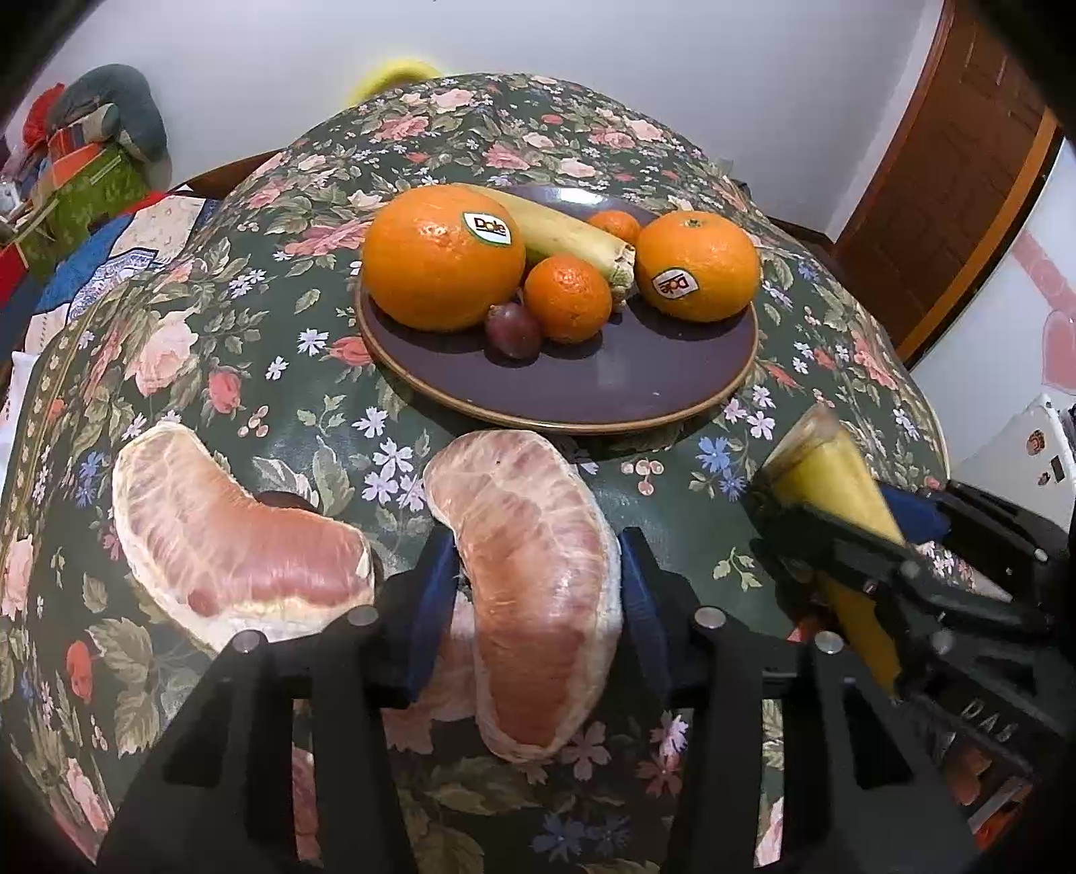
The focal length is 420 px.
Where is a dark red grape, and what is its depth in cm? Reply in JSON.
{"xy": [512, 331], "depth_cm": 15.3}
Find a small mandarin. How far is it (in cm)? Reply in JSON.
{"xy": [567, 300], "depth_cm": 15.3}
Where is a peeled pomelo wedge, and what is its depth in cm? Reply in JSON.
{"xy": [535, 592], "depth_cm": 9.8}
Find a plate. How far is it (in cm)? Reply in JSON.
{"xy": [604, 390], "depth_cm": 16.0}
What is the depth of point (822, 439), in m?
0.109
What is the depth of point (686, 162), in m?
0.421
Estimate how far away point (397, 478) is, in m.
0.135
